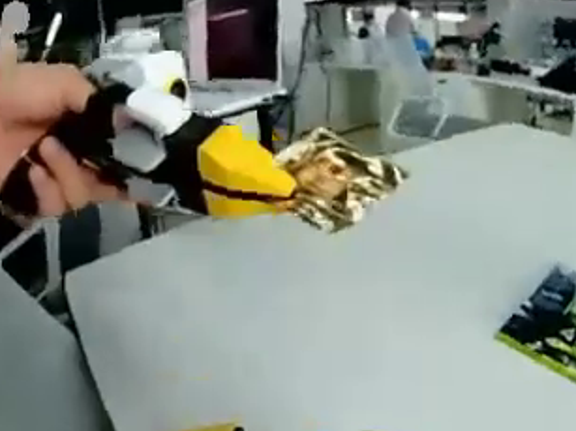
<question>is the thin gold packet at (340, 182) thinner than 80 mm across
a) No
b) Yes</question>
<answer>b) Yes</answer>
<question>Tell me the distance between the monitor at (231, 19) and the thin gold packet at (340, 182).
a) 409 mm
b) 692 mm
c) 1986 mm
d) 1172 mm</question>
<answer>b) 692 mm</answer>
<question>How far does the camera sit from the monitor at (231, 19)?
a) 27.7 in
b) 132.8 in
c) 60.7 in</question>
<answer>a) 27.7 in</answer>
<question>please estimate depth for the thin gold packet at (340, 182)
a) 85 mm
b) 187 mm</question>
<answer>b) 187 mm</answer>
